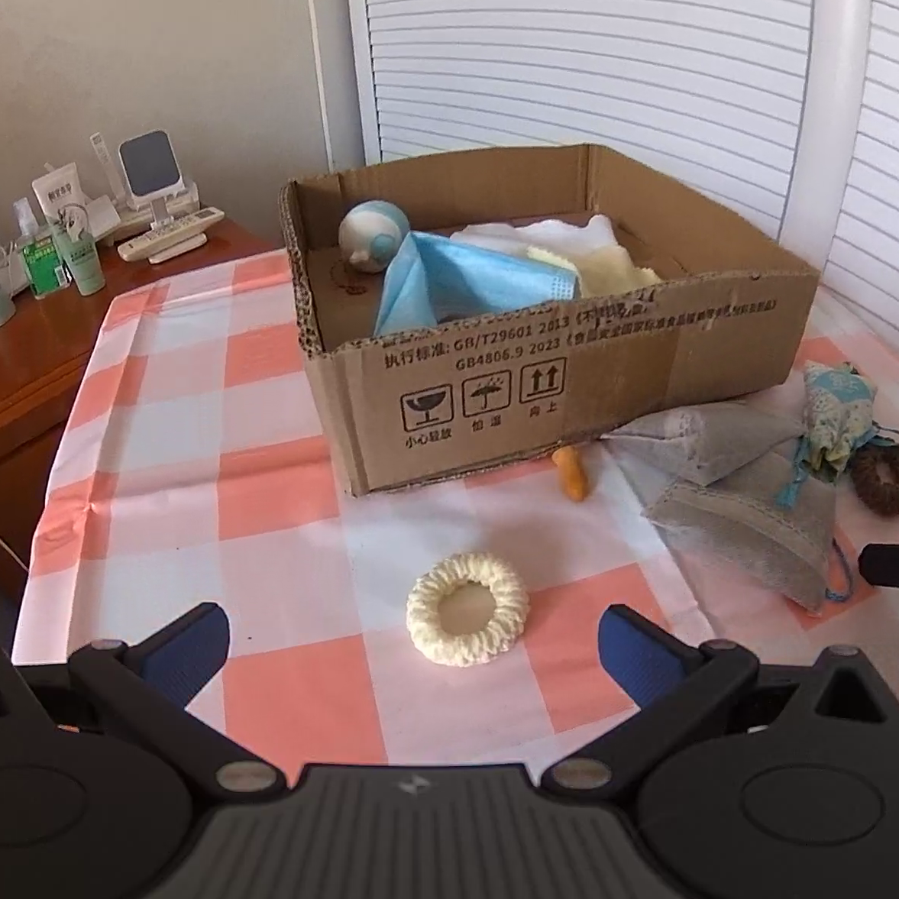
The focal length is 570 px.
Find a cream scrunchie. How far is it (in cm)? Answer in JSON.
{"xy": [494, 638], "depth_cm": 18.4}
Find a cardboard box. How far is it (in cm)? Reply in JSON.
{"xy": [460, 397], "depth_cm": 21.4}
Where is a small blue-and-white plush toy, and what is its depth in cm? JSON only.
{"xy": [375, 227], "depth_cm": 32.2}
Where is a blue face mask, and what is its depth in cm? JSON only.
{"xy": [502, 286], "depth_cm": 26.0}
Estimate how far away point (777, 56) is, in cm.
32.0
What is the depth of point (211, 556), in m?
0.23
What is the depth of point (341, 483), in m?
0.24
